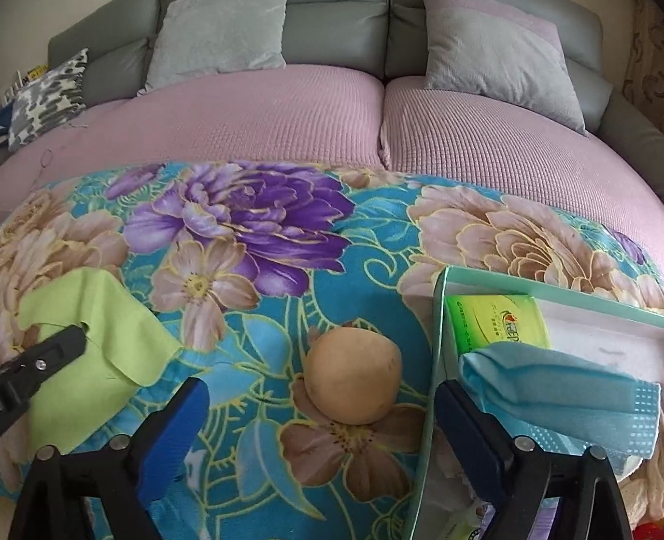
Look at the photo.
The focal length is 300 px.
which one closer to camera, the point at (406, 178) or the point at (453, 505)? The point at (453, 505).
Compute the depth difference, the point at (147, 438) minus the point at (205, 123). Approx. -303 mm.
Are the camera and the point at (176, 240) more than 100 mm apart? Yes.
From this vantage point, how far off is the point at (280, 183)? Approx. 254 mm.
